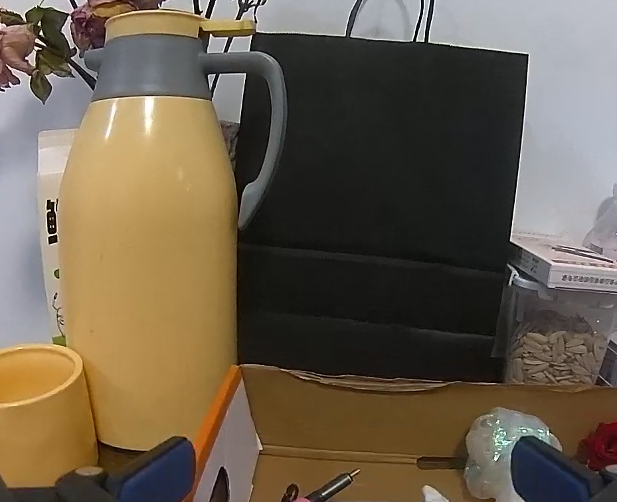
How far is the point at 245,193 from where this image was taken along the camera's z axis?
0.34 metres

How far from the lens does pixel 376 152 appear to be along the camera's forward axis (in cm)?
43.4

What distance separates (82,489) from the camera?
82 millimetres

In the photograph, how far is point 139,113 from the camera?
1.017 ft

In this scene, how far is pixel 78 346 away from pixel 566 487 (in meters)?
0.32

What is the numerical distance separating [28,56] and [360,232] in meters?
0.35

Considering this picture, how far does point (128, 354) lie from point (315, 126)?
0.827 feet

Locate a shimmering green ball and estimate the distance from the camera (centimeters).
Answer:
[497, 447], 27.7 centimeters

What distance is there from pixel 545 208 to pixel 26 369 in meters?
0.54

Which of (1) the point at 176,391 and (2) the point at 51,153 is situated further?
(2) the point at 51,153

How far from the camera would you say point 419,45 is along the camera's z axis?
1.352ft

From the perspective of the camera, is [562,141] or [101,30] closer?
[101,30]

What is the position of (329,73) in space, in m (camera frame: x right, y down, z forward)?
(0.017, -0.162, 0.431)

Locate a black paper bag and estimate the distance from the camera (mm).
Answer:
(384, 207), 439 mm

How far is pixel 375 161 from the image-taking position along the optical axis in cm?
43.5

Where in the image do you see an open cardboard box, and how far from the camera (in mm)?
(252, 407), 332 mm

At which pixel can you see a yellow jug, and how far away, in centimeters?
(152,274), 31.5 centimeters

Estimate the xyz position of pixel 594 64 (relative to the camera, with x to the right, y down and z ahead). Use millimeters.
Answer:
(325, -230, 483)

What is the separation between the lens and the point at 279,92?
334 millimetres

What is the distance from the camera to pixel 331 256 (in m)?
0.45

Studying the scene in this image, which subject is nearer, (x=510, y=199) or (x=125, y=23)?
(x=125, y=23)
